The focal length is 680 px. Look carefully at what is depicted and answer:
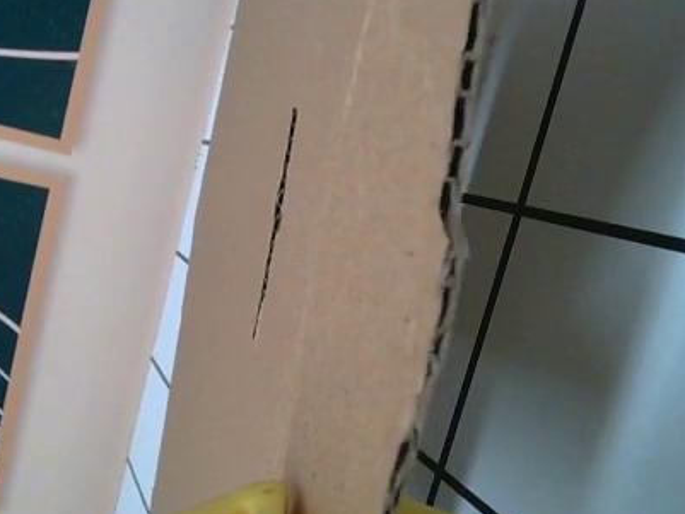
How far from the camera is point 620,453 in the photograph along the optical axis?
188mm

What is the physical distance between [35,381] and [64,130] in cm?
23.0

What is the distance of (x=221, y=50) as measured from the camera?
611mm

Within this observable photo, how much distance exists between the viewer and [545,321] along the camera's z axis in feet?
0.723

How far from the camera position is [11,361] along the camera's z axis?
23.15 inches

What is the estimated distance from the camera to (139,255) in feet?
2.030

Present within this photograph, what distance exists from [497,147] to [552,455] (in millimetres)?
112

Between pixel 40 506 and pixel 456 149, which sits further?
pixel 40 506

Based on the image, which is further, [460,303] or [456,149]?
[460,303]

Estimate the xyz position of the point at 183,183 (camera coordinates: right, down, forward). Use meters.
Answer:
(-0.148, -0.068, 0.622)

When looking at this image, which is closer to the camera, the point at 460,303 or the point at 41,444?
the point at 460,303

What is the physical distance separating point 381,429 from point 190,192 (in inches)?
22.74

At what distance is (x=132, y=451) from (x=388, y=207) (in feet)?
1.950

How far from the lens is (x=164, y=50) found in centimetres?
59.1

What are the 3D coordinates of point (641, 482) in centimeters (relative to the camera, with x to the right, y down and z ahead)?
(7.9, 6.0, 18.1)

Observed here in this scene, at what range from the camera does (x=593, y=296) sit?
0.675ft

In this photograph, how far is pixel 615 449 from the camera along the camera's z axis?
19.0 cm
